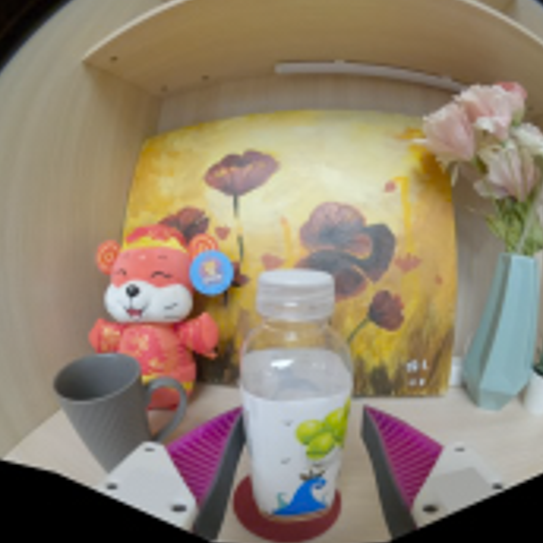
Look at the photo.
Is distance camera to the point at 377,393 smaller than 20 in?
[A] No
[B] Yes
[B]
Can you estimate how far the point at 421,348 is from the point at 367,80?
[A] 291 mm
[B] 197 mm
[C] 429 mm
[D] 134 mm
[C]
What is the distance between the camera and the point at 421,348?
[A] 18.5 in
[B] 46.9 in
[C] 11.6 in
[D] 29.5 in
[C]
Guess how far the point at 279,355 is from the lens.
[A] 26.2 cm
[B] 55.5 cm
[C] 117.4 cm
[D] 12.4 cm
[D]
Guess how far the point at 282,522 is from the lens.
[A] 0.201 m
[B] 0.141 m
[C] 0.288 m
[B]
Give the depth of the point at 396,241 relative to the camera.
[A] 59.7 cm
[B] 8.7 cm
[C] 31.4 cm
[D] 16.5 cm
[C]
